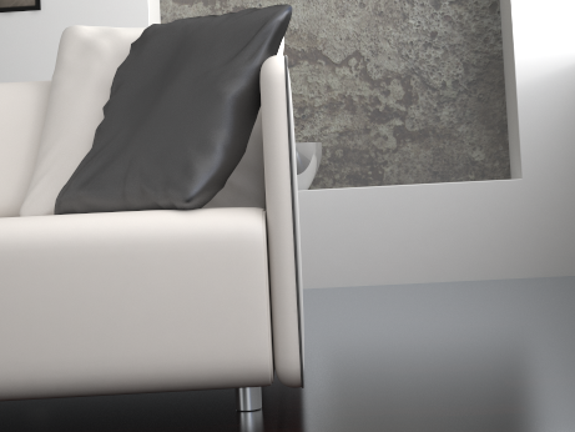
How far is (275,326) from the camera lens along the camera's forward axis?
6.60 ft

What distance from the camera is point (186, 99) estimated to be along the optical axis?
2.17 metres

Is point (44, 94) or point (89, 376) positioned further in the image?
point (44, 94)

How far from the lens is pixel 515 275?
433cm

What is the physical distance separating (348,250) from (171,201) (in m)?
2.36

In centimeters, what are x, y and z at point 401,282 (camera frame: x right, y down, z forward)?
(45, 26, 436)

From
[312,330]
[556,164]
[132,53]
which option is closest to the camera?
[132,53]

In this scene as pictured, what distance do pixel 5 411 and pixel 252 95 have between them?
2.61 ft

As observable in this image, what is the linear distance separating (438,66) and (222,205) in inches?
94.6

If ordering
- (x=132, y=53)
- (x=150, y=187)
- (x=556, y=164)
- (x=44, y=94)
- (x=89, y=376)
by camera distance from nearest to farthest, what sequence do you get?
(x=89, y=376) < (x=150, y=187) < (x=132, y=53) < (x=44, y=94) < (x=556, y=164)

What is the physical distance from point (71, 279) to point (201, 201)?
271 mm

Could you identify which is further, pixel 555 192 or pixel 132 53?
pixel 555 192

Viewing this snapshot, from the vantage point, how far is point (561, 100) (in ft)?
14.1

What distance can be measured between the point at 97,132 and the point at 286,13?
0.55 meters

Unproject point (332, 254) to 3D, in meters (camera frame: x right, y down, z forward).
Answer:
(0.18, 0.15, 4.36)

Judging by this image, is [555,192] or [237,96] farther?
[555,192]

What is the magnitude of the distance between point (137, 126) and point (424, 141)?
98.6 inches

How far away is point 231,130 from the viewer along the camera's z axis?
6.83ft

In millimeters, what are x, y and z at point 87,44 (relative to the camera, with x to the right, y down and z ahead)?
(-476, -410, 2599)

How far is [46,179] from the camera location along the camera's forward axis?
8.12ft

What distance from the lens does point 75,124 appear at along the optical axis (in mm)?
2494

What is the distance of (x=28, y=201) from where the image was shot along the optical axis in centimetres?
247

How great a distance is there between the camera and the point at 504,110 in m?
4.59
